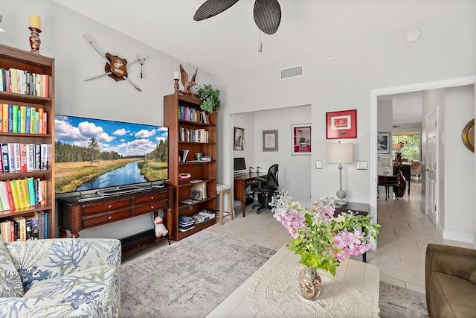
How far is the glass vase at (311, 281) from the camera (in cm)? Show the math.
Endpoints: (309, 267), (309, 300)
Physical span: about 18.3 cm
Span in the image = 300 - 267 = 33 px
Focal length: about 220 px
Depth = focal length * physical span / span in the image = 220 * 18.3 / 33 = 122.0 cm
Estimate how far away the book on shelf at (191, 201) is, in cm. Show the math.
Endpoints: (179, 201), (199, 201)
Physical span: about 32.6 cm
Span in the image = 199 - 179 = 20 px
Depth = focal length * physical span / span in the image = 220 * 32.6 / 20 = 358.6 cm
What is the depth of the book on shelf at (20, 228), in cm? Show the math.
Endpoints: (19, 216), (23, 240)
Physical span: about 20.7 cm
Span in the image = sqrt((23 - 19)^2 + (240 - 216)^2) = 24 px
Depth = focal length * physical span / span in the image = 220 * 20.7 / 24 = 189.8 cm
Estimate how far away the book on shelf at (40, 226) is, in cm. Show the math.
Endpoints: (39, 211), (42, 238)
Physical span: about 24.4 cm
Span in the image = sqrt((42 - 39)^2 + (238 - 211)^2) = 27 px
Depth = focal length * physical span / span in the image = 220 * 24.4 / 27 = 198.8 cm
